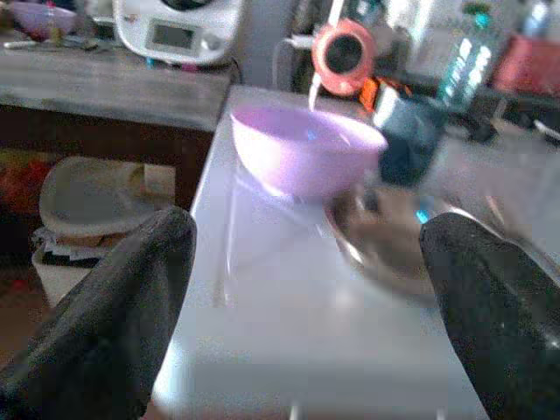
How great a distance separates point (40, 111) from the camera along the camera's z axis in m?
0.488

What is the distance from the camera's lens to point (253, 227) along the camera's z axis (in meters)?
0.274

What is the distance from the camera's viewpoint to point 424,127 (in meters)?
0.337

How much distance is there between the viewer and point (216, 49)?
801 mm

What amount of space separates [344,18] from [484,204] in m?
0.565

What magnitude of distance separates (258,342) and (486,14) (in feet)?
2.761

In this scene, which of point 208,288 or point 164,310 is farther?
point 208,288

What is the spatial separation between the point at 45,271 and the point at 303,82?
31.73 inches

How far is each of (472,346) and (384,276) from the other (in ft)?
0.452

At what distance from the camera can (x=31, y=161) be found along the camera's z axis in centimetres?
103.1

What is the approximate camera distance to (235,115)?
0.324m

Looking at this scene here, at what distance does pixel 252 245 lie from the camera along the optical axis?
0.253 m

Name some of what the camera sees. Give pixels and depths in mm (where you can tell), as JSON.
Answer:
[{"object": "lilac bowl", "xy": [306, 149]}, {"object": "white table", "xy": [270, 324], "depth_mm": 192}, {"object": "shiny metal dish", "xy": [394, 240], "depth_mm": 280}, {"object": "dark teal cup", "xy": [414, 138], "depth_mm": 344}]

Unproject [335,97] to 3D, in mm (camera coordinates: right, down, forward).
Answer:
(126, -248, 811)

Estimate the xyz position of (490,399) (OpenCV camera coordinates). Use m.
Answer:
(0.042, 0.038, 0.070)

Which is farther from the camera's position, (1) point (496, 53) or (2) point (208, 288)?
(1) point (496, 53)

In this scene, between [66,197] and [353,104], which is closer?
[353,104]

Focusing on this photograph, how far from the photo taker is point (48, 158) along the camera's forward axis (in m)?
1.075
